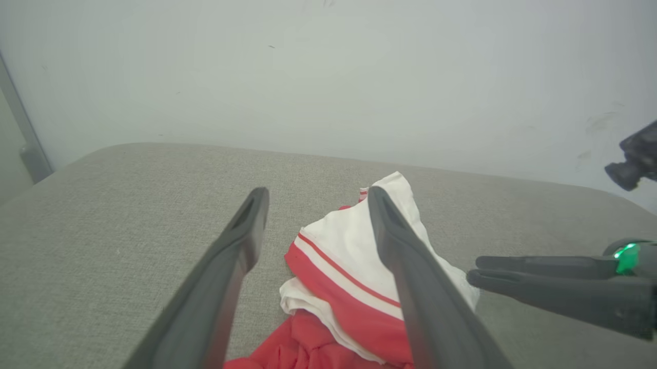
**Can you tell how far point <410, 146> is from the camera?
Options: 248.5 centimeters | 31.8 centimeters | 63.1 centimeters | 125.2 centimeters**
63.1 centimeters

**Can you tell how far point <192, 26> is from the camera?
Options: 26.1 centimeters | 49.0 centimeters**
49.0 centimeters

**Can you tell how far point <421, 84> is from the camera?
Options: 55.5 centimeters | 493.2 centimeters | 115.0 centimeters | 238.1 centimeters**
55.5 centimeters

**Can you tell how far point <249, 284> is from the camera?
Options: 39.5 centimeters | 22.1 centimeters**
22.1 centimeters

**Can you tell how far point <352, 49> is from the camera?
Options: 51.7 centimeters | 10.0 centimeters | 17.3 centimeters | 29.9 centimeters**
51.7 centimeters

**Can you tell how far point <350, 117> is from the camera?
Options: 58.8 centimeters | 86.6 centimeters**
58.8 centimeters

